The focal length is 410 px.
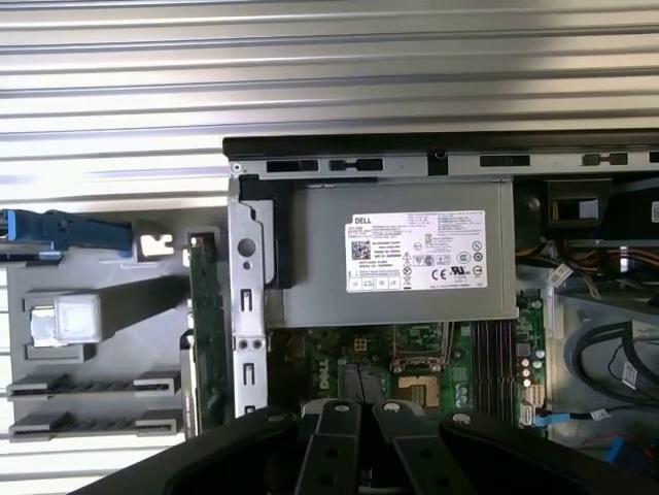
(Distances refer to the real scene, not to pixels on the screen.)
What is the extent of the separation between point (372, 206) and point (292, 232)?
46 millimetres

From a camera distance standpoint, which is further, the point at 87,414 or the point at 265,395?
the point at 87,414

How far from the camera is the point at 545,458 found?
0.290ft

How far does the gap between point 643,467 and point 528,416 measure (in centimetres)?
9.2

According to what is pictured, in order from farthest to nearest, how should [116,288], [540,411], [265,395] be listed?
1. [540,411]
2. [116,288]
3. [265,395]

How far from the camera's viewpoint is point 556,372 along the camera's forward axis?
1.260 ft

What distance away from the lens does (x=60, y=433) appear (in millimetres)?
362

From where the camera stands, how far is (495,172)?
8.46 inches

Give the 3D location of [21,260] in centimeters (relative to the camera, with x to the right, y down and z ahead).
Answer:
(-25.7, 0.7, 33.4)

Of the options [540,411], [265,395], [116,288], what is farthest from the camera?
[540,411]

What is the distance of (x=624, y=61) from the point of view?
376 mm

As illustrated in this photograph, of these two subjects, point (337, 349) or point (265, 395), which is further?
point (337, 349)

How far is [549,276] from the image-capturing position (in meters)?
0.349

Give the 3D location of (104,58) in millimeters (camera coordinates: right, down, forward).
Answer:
(-210, -180, 374)

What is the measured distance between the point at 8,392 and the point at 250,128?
0.312 meters

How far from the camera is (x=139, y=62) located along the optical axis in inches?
14.73

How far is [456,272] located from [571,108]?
0.859 ft

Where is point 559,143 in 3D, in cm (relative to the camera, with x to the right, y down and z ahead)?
(12.1, -5.7, 21.3)

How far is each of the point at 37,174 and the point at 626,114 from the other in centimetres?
55.3

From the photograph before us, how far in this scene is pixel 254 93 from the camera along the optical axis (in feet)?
1.229

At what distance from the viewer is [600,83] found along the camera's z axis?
14.81 inches

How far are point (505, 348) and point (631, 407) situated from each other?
0.433 feet

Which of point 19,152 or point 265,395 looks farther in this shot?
point 19,152
